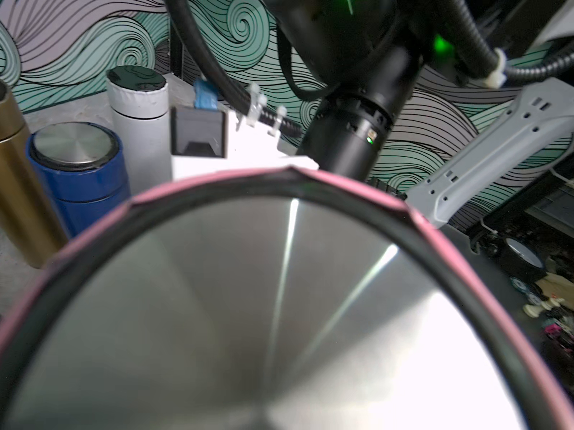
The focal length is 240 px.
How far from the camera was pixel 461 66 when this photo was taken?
0.164 metres

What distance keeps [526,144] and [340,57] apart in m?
0.308

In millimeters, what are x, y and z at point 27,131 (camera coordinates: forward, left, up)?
(206, 251, 76)

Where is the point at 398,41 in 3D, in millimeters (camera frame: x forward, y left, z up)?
(163, -69, 103)

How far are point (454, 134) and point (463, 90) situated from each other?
0.286ft

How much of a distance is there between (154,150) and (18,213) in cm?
15.5

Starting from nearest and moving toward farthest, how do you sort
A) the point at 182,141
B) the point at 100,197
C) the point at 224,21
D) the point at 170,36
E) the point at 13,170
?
the point at 182,141 < the point at 100,197 < the point at 13,170 < the point at 224,21 < the point at 170,36

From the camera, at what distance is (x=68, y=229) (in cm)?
19.8

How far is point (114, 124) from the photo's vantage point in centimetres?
26.7

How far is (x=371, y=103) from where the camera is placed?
168 mm

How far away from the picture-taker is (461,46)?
14.8cm

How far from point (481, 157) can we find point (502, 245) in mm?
427

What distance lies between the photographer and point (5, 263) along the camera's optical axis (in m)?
0.282

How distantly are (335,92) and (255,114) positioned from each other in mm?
59

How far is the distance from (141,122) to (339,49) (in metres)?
0.228

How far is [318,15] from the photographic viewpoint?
0.431 ft

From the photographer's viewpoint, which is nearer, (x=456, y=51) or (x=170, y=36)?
(x=456, y=51)

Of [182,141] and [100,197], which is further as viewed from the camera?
[100,197]

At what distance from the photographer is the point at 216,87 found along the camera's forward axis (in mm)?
135

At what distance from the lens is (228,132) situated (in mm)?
141

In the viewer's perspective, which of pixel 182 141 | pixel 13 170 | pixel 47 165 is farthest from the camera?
pixel 13 170

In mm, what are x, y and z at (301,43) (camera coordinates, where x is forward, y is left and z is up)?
(145, -7, 94)

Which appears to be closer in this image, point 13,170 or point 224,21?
point 13,170
